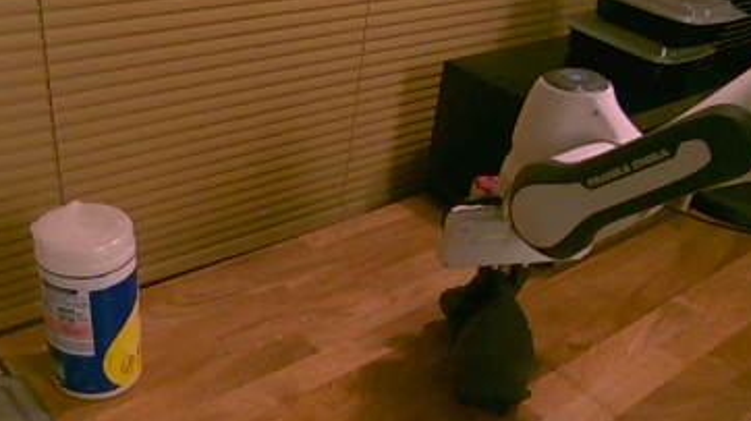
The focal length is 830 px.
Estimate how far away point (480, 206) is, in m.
0.946
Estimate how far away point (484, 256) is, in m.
0.988
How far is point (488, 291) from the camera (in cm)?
104.7
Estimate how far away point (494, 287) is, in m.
1.044
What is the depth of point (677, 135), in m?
0.672
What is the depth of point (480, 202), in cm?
94.6
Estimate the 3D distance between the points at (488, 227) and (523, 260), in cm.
8.5
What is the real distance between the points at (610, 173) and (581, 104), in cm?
13.3
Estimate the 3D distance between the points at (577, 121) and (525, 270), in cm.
24.7
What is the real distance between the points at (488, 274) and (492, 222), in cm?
9.9
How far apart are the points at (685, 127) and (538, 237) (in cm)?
17.4
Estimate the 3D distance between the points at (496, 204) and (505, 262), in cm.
8.8
